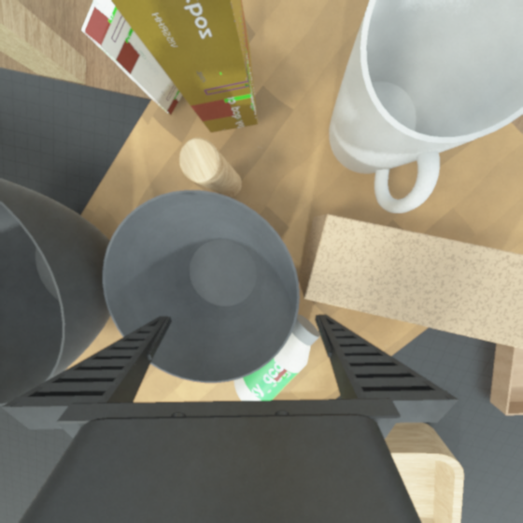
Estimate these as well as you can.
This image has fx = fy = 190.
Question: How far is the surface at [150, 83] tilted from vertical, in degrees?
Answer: 0

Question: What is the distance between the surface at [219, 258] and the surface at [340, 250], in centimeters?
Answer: 13

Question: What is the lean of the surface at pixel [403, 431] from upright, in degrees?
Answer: 0

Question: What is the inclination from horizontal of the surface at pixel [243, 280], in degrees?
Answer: 0

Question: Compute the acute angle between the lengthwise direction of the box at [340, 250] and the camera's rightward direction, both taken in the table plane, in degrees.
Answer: 12

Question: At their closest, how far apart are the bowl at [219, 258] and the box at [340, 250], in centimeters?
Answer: 1

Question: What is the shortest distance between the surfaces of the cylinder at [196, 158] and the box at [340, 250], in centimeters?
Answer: 8

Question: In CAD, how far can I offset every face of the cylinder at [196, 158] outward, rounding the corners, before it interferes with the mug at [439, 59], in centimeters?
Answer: 9

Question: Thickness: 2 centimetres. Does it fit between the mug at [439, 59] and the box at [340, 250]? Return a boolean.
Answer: false

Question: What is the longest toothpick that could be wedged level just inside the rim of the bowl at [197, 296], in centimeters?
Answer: 16

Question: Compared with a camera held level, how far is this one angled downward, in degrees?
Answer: 78

